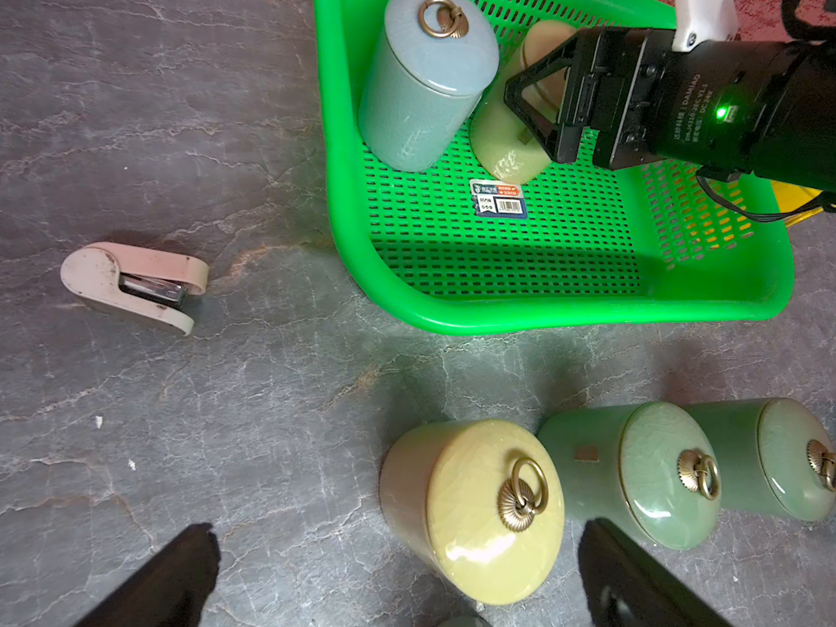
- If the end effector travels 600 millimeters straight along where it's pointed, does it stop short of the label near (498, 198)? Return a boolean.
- false
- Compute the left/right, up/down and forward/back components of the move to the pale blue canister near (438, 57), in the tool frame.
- 25 millimeters right; 119 millimeters up; 213 millimeters forward
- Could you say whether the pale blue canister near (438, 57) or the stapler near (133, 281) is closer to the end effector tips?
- the stapler
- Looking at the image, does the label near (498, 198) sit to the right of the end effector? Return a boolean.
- true
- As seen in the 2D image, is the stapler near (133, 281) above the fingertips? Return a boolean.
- true
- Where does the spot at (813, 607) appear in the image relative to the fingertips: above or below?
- below
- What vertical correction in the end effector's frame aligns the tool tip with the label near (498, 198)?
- 28 millimeters up
